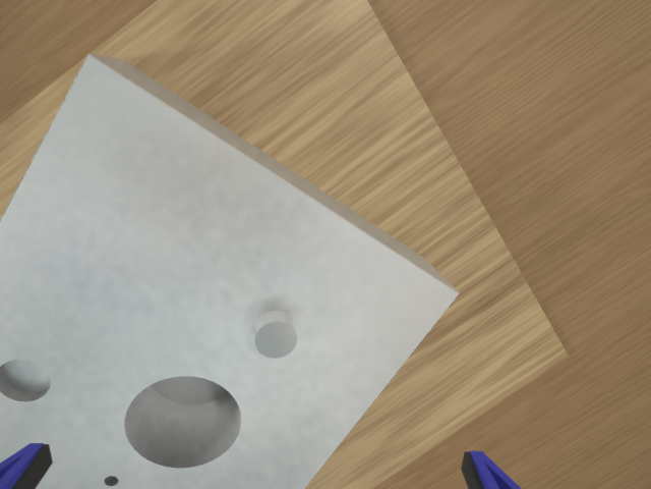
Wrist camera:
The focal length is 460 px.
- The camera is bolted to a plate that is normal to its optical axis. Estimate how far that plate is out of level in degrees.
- About 22 degrees
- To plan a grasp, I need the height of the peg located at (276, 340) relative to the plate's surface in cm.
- About 1 cm
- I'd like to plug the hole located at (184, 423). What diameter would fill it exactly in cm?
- About 5 cm
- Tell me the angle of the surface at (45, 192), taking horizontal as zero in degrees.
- About 0 degrees
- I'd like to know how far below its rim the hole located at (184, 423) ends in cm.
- About 4 cm
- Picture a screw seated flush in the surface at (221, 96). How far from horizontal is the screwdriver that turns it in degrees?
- About 90 degrees
